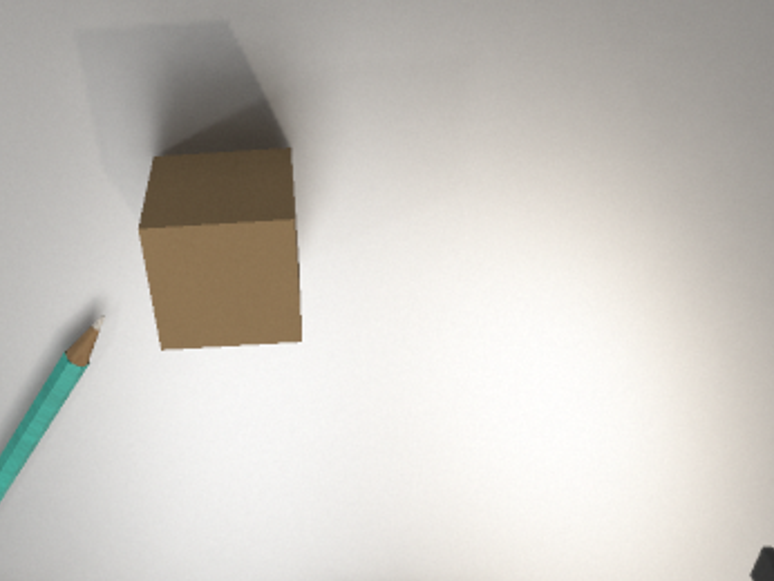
Prompt: My fingers vs the block near (222,249): how far apart, left to right? (in cm) Digits only. Count right as positive.
Response: -1.5

Prompt: Tell me how much farther the gripper must advance to line up with the block near (222,249). (in cm) Digits only.
Response: 10.2

Prompt: Sideways distance, fingertips to the pencil near (5,470)? (in cm) Digits only. Positive means right.
Response: -8.4

Prompt: Forward gap along the gripper's axis between gripper tips and the pencil near (5,470)? (in cm) Digits only.
Response: 12.9

